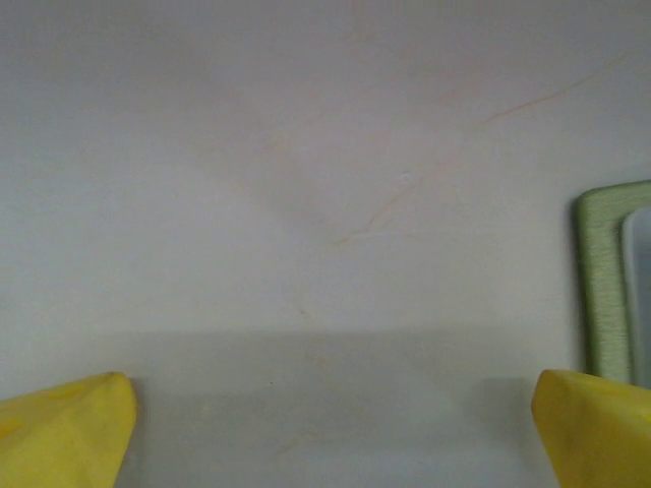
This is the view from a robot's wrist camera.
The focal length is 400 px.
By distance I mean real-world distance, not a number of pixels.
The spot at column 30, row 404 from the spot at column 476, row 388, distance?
0.100 m.
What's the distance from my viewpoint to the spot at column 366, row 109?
0.095 m.
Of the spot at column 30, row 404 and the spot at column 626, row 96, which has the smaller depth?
The spot at column 30, row 404.
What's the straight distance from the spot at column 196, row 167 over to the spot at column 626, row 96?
0.106 m.
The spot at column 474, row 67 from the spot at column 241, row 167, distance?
0.061 m.
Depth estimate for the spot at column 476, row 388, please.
0.103 m.
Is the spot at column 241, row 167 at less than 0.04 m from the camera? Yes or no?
No.
